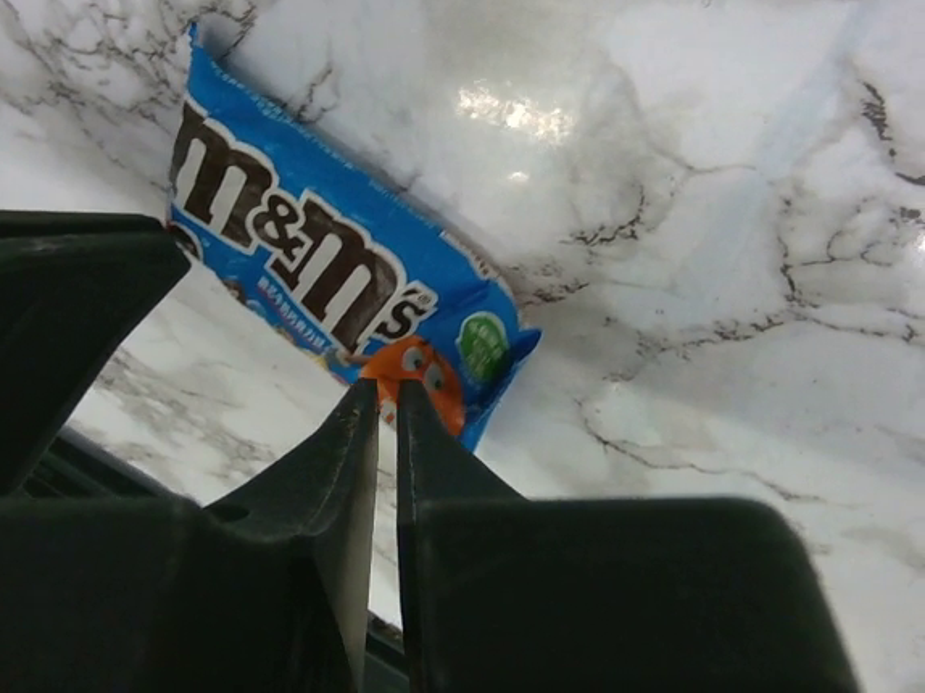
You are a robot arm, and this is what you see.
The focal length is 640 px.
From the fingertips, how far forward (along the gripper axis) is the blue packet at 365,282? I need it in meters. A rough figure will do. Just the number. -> 0.02
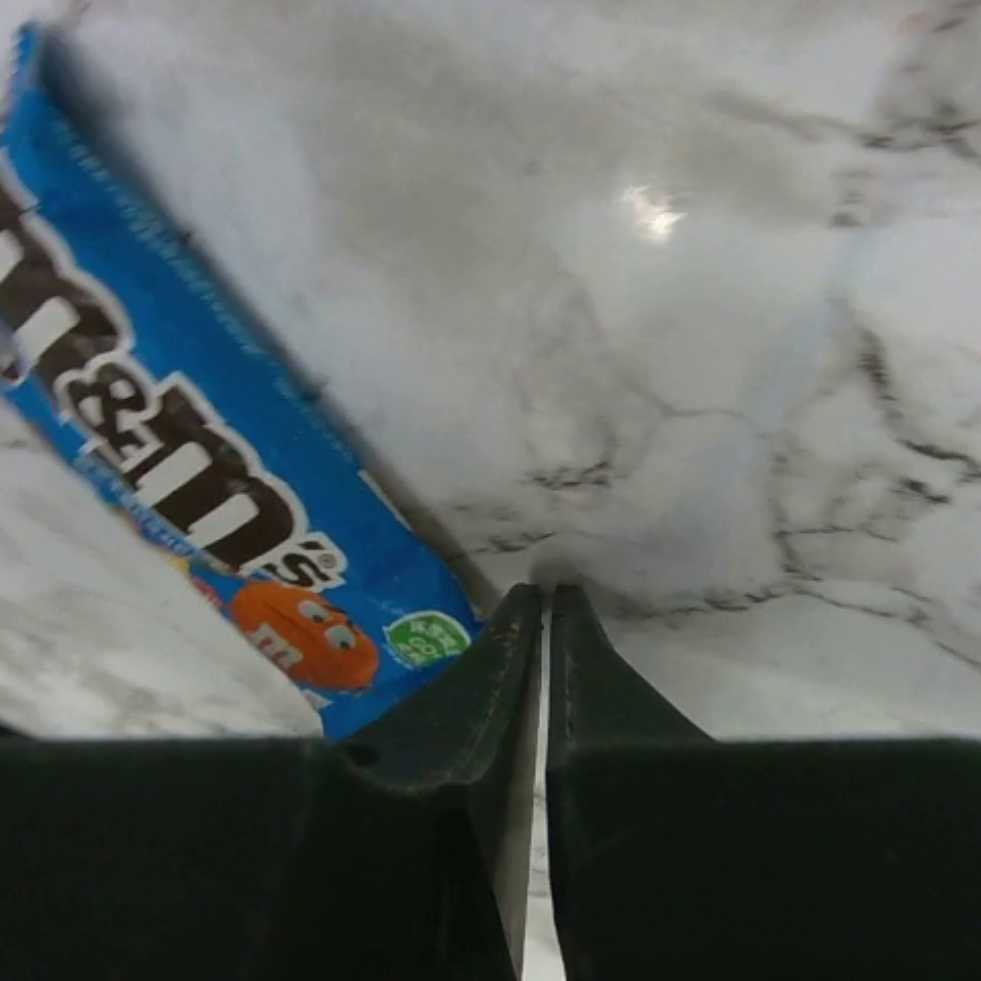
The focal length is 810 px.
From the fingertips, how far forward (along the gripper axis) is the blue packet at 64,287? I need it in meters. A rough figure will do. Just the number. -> 0.02
